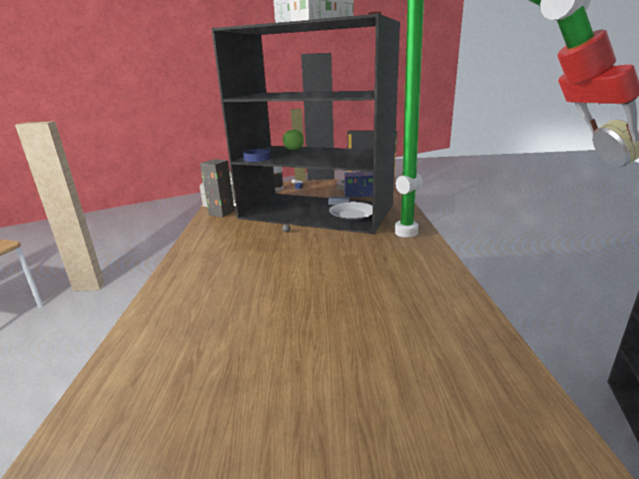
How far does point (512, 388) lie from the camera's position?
2.072 feet

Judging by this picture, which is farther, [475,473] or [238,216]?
[238,216]

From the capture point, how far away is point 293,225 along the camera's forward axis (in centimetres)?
131.3

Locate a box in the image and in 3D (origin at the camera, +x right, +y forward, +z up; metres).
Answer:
(218, 188), at (-0.354, 1.362, 0.180)

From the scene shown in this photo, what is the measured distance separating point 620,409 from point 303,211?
5.173ft

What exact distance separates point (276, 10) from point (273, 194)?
680 mm

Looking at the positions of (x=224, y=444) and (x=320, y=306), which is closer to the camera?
(x=224, y=444)

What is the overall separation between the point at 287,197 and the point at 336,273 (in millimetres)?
657

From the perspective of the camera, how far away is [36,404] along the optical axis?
179.5cm

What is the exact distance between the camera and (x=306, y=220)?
1.334 metres

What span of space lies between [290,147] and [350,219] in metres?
0.359

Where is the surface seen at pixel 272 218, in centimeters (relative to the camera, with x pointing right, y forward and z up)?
(-16.6, 136.5, 7.5)

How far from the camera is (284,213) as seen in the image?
140.6 cm

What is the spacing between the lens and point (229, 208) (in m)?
1.431

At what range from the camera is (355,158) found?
1282 mm

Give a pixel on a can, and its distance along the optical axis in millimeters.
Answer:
(615, 144), 697 millimeters

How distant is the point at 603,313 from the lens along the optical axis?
2249 mm

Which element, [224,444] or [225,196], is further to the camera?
[225,196]

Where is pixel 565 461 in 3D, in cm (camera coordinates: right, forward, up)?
(32.5, 51.5, -29.3)
